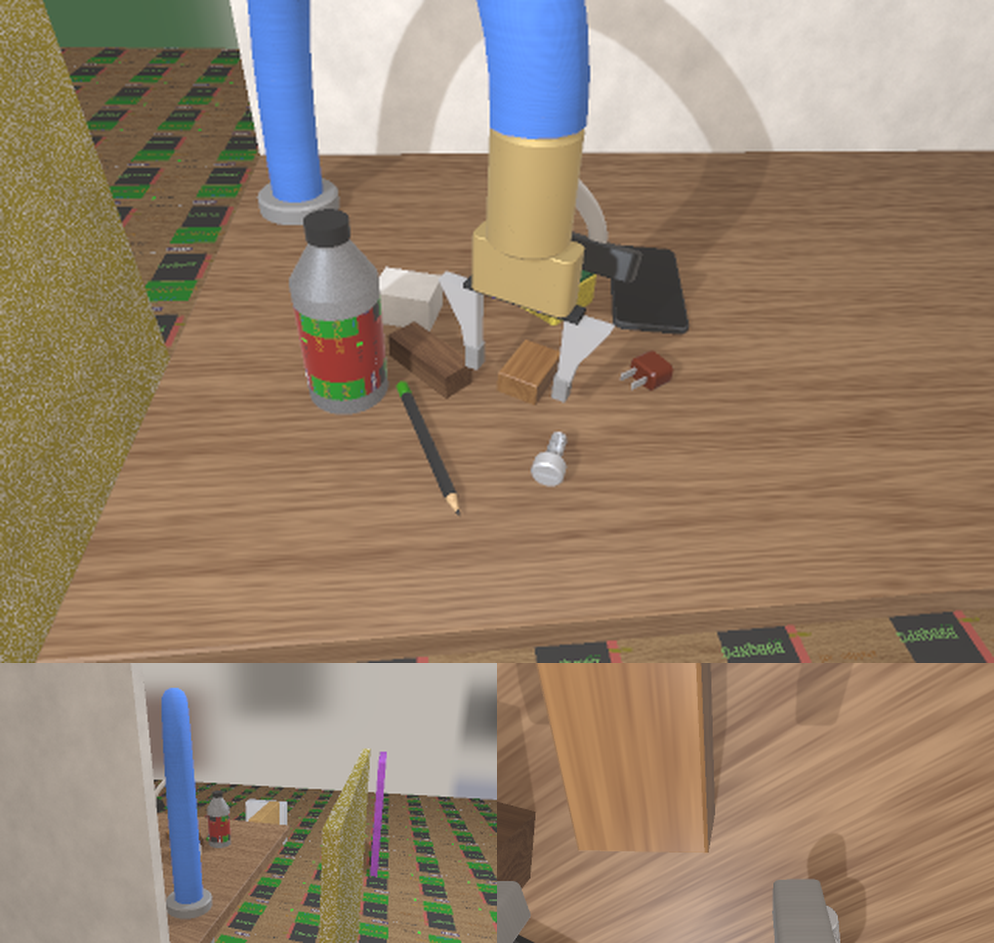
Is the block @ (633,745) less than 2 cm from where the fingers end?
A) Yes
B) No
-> B)
